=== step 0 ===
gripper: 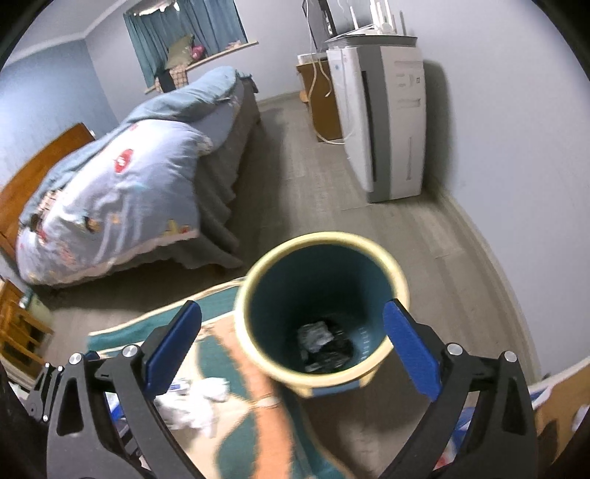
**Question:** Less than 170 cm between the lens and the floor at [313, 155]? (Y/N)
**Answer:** Y

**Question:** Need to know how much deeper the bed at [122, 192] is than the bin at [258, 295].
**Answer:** 6.2 cm

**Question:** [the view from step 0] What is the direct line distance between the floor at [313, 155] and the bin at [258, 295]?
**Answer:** 98.6 cm

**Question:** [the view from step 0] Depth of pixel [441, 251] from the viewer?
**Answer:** 59.2 cm

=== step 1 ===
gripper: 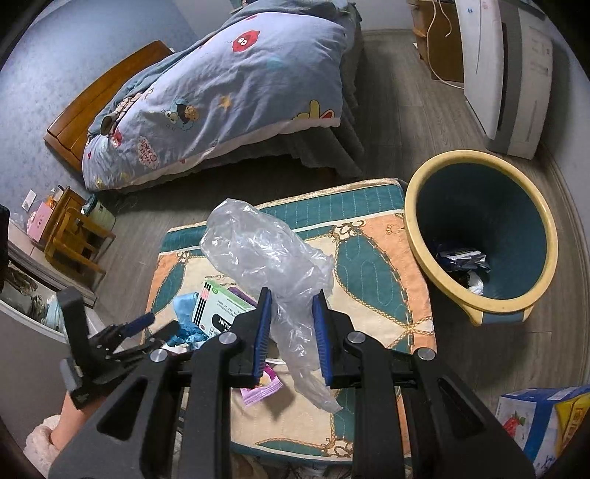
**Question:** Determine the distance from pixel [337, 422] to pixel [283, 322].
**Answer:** 19.0 cm

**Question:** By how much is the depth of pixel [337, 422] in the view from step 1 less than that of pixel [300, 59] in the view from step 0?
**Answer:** 74.0 cm

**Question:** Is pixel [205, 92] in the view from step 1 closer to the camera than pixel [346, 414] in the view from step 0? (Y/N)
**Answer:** N

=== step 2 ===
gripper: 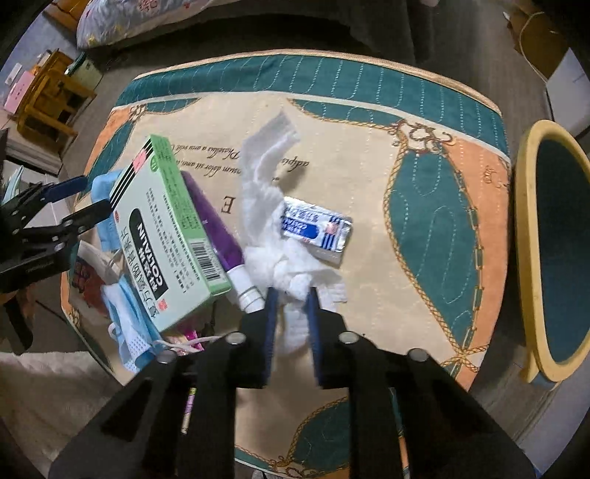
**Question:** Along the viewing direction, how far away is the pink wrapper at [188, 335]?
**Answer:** 13.2 cm

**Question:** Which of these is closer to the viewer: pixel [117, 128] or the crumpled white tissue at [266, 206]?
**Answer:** The crumpled white tissue at [266, 206]

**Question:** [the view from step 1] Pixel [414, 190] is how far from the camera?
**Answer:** 27.1 cm

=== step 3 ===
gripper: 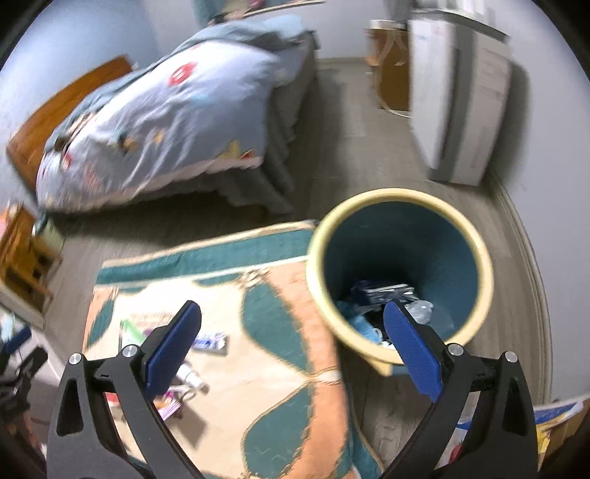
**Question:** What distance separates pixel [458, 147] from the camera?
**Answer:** 53.7 cm

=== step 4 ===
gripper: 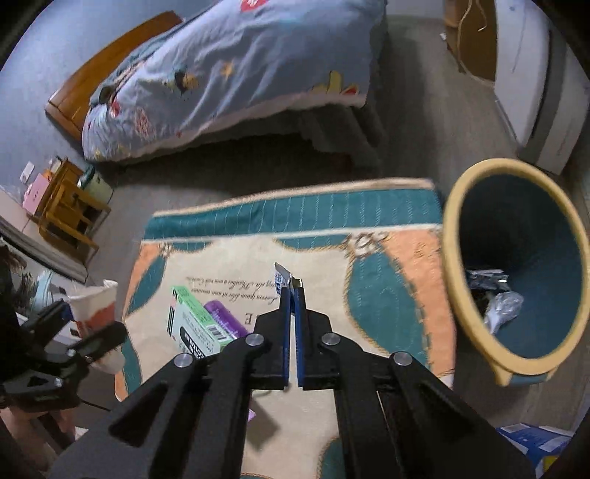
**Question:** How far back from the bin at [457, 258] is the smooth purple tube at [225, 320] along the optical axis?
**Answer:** 6.7 cm

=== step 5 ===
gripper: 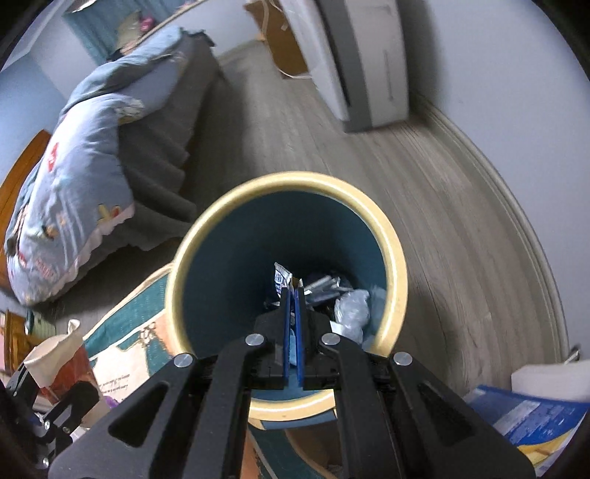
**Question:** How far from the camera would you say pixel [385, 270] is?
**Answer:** 18.5 cm

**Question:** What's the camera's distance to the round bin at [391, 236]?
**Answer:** 18.2 cm

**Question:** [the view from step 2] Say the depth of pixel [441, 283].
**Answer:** 12.3 cm

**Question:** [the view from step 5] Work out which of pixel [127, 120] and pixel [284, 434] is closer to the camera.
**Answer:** Pixel [284, 434]

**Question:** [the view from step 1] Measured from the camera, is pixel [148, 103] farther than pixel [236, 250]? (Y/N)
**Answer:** Y

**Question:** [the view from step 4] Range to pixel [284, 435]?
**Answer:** 17.1 cm

